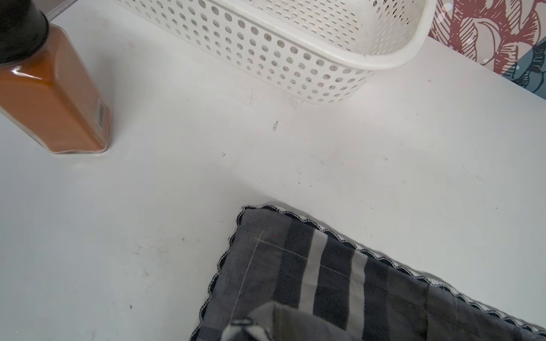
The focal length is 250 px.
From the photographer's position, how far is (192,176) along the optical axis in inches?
8.66

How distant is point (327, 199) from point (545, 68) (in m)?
0.38

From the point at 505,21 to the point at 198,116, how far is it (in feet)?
1.33

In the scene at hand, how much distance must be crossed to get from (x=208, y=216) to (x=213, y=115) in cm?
9.3

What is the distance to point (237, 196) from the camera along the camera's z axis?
221 mm

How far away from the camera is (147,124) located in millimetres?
230

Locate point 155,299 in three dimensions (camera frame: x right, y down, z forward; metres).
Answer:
(-0.084, 0.087, 0.180)

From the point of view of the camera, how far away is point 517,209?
281 mm

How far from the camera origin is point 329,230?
0.22 metres

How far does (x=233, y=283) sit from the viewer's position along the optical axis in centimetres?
19.0

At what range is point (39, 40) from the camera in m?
0.13

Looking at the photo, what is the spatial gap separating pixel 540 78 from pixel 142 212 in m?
0.53

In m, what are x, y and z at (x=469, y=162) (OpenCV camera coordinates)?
(0.228, -0.009, 0.293)

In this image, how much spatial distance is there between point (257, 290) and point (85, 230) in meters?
0.14

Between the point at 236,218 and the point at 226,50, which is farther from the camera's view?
the point at 226,50

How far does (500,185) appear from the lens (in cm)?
28.9

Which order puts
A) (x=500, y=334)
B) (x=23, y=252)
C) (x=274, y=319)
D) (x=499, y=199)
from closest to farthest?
1. (x=274, y=319)
2. (x=23, y=252)
3. (x=500, y=334)
4. (x=499, y=199)

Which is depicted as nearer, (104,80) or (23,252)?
(23,252)

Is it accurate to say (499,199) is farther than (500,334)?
Yes

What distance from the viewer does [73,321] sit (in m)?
0.17

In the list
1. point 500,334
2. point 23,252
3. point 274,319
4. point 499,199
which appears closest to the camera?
point 274,319

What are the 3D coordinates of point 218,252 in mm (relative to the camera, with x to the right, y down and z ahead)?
(-43, 61, 201)

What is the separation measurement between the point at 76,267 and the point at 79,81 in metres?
0.12
